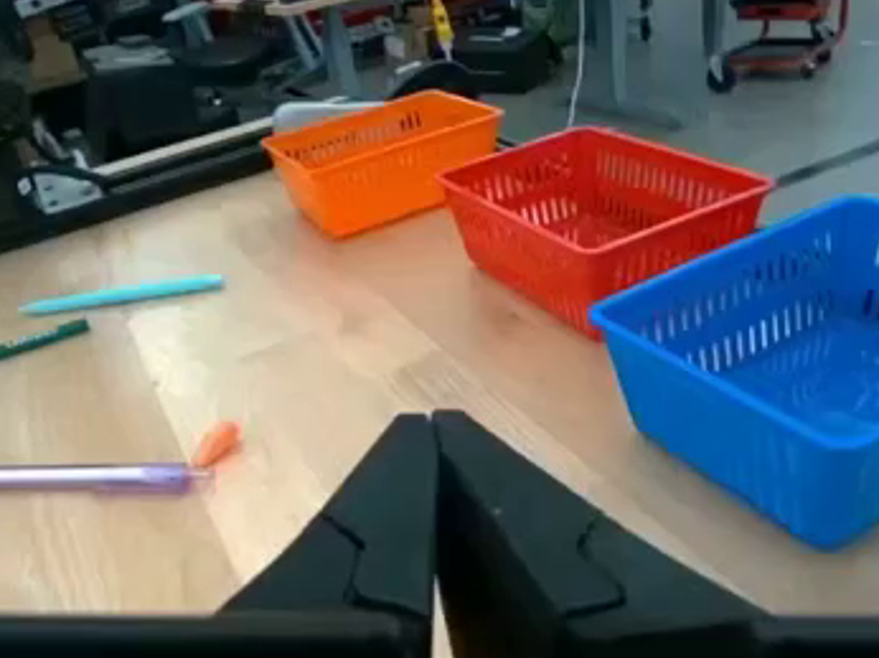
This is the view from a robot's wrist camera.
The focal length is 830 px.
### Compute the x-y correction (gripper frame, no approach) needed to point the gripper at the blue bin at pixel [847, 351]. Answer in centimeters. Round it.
Right by 20 centimeters / down by 9 centimeters.

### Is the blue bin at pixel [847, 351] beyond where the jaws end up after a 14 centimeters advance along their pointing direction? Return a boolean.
True

